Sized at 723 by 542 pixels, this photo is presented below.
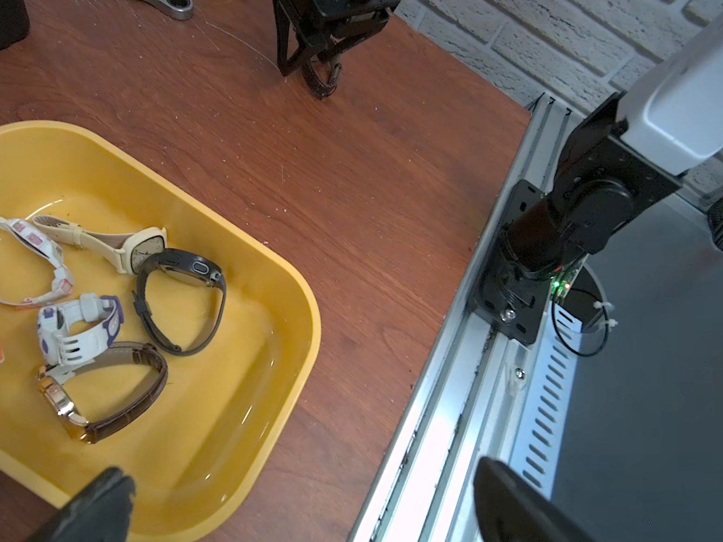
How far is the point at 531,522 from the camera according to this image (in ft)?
0.256

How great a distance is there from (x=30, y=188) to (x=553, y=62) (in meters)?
0.664

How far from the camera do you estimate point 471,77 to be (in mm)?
553

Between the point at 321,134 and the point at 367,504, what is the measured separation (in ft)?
1.060

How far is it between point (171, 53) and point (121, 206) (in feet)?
0.653

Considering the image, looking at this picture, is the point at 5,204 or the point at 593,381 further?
the point at 593,381

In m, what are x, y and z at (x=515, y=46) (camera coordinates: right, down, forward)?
(0.226, -0.317, 0.578)

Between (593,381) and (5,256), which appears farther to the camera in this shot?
(593,381)

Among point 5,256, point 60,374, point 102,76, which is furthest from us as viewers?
point 102,76

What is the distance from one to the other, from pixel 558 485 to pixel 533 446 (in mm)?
31

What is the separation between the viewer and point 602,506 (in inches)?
13.16

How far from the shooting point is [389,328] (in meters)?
0.327

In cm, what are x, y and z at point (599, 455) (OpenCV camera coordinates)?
(20.4, 15.1, 35.5)

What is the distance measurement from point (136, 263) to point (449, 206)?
12.57 inches

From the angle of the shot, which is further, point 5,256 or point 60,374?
point 5,256

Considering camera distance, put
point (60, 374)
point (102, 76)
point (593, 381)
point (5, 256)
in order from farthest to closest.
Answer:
point (593, 381) > point (102, 76) > point (5, 256) > point (60, 374)

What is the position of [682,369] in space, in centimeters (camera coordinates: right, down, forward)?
(33.5, 9.7, 44.1)

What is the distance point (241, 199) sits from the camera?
0.318m

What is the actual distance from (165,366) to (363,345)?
15.5cm

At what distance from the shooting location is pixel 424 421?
12.09 inches

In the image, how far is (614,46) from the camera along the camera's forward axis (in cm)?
54.0

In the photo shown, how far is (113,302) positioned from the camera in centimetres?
22.1

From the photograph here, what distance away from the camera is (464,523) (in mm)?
284
